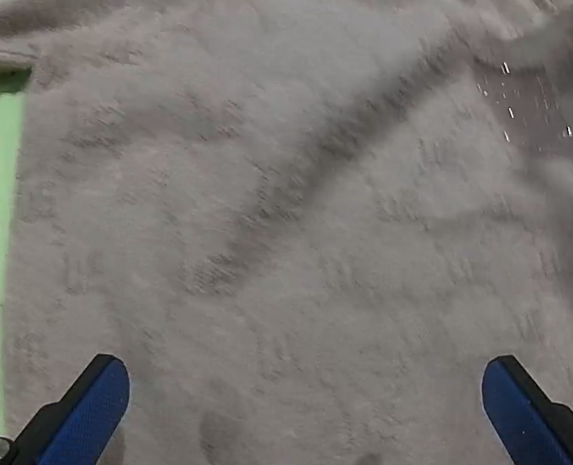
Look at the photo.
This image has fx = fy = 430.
camera-nearest of the point at [396, 412] and the point at [518, 268] ... The point at [396, 412]
the point at [445, 325] camera distance ... 0.174 m
the point at [392, 212] depth (from camera) ... 0.193 m
est. distance the point at [216, 402] to the point at [445, 325] ... 0.102 m
